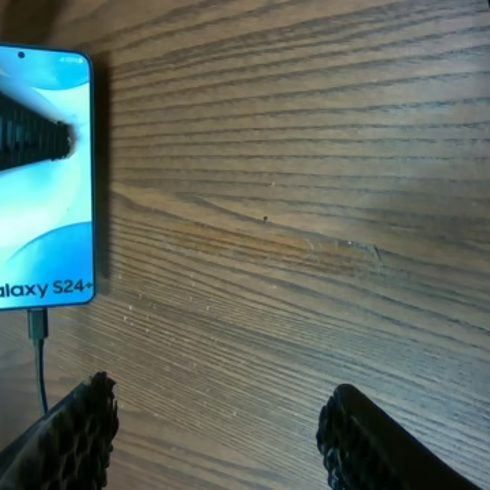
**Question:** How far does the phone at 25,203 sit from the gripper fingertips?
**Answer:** Distance is 21.3 centimeters.

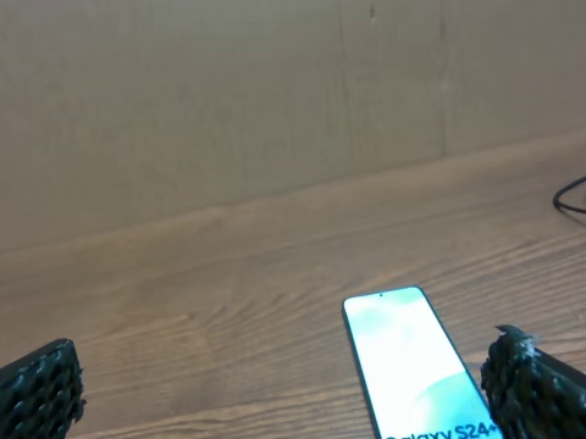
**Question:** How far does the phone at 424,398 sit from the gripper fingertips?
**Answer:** Distance is 22.7 centimeters.

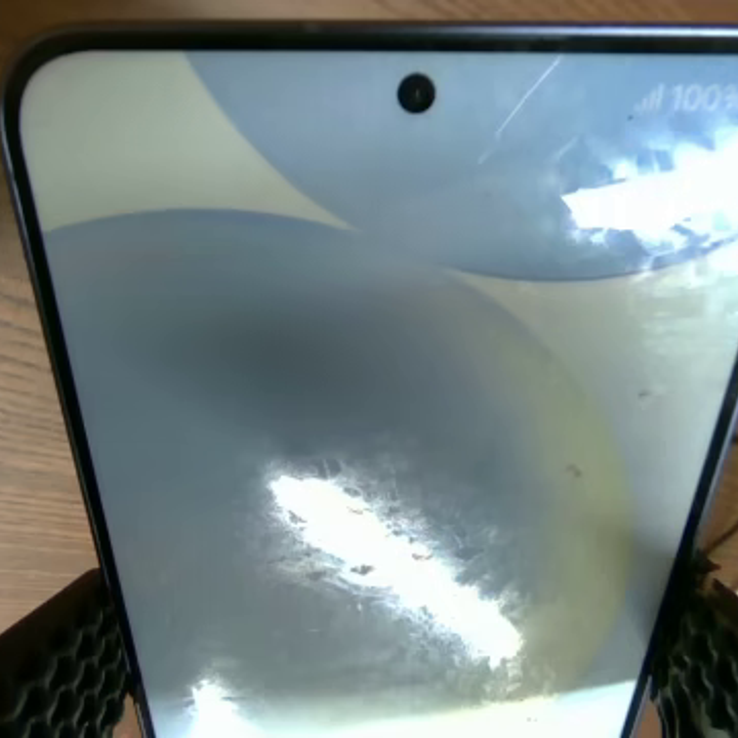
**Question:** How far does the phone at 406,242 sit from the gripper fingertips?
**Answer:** Distance is 5.5 centimeters.

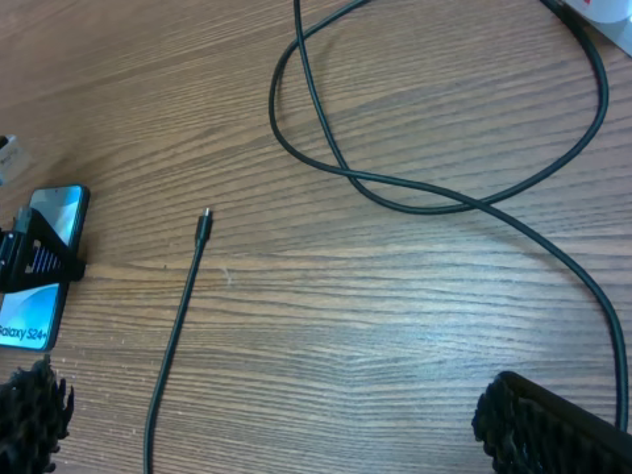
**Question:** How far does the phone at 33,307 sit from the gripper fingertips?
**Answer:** Distance is 37.3 centimeters.

